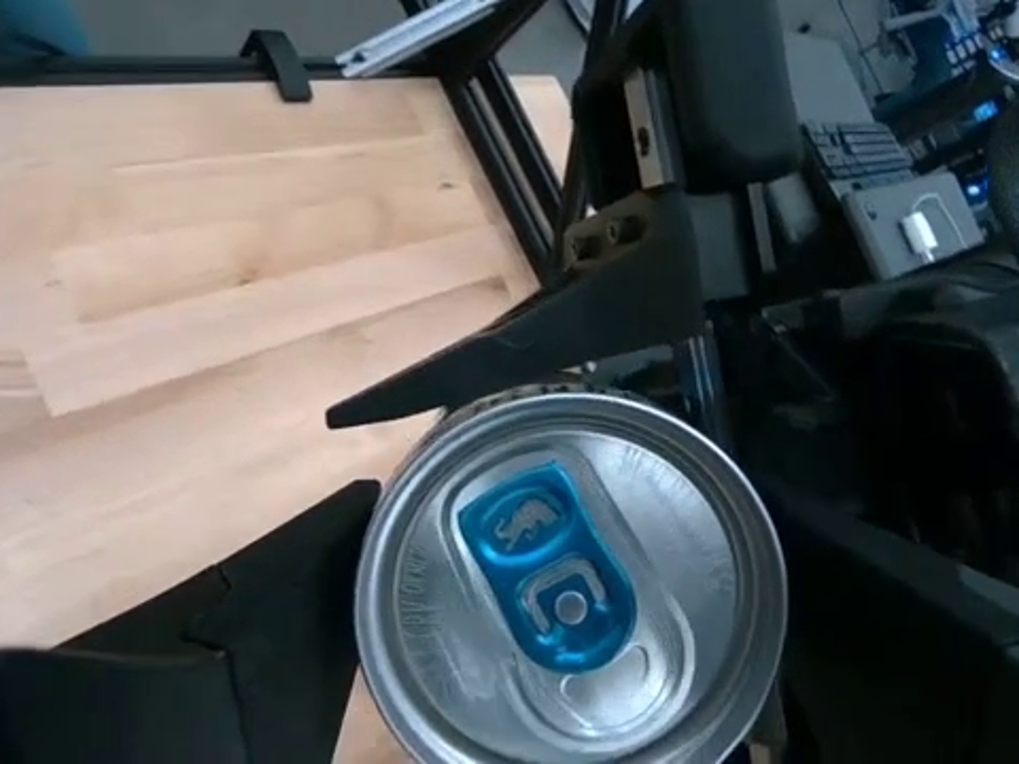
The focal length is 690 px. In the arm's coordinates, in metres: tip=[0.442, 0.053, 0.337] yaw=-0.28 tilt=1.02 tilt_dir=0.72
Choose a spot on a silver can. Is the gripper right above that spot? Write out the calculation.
Silver can: at (570, 584)
Going straight down, the gripper lands at: (71, 636)
Gap right in the image ≈ -0.017 m, after correcting for the viewing angle (in raw pixels, the point is right of the landing spot)
Gap up in the image ≈ -0.016 m, after correcting for the viewing angle (in raw pixels, the point is above the landing spot)
Image right, in the arm's axes = (cos(yaw), sin(yaw)) = (cos(-0.28), sin(-0.28)) = (0.961, -0.276)
Image up, in the arm's axes = (-sin(yaw), cos(yaw)) = (0.276, 0.961)
Move = gap right · image right + gap up · image up = -0.017 · (0.961, -0.276) + (-0.016) · (0.276, 0.961) = (-0.021, -0.011) m
New position = tip + move = (0.442, 0.053) + (-0.021, -0.011) = (0.421, 0.042) m
Length of the move = √((-0.021)² + (-0.011)²) = 0.024 m
Lined up (within 0.02 m)? 0.024 ≥ 0.02, so no
